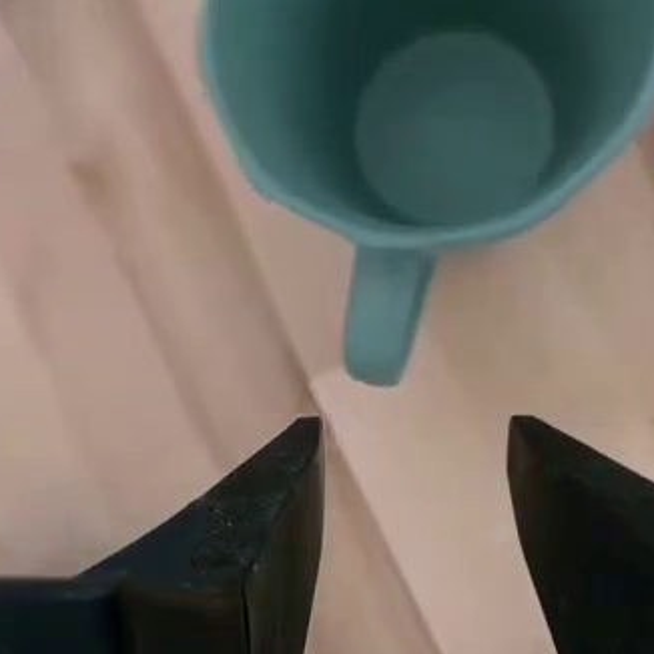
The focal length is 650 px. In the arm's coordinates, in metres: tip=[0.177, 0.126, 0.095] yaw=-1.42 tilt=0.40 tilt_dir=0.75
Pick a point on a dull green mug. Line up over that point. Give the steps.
Dull green mug: pixel (432, 91)
Where the gripper would land: (469, 372)
Offset right in the picture ≈ -0.012 m
Offset up in the picture ≈ 0.092 m
Picture right, in the arm's axes = (cos(yaw), sin(yaw)) = (cos(-1.42), sin(-1.42)) = (0.150, -0.989)
Picture up, in the arm's axes = (-sin(yaw), cos(yaw)) = (0.989, 0.150)
Move = offset right × picture right + offset up × picture up = -0.012 × (0.150, -0.989) + 0.092 × (0.989, 0.150) = (0.089, 0.026) m
Goal = tip + move = (0.177, 0.126) + (0.089, 0.026) = (0.266, 0.152) m
Length of the move = √(0.089² + 0.026²) = 0.093 m
Lined up already (within 0.02 m)? 0.093 ≥ 0.02, so no
